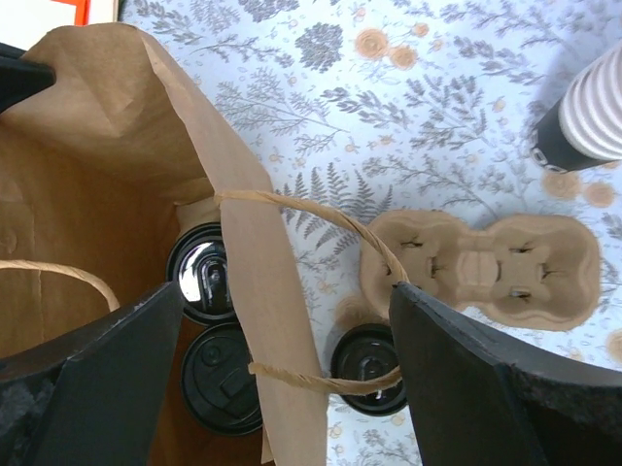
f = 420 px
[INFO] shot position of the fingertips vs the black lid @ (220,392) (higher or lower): higher
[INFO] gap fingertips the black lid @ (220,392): 20.3 cm
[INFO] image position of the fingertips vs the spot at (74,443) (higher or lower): higher
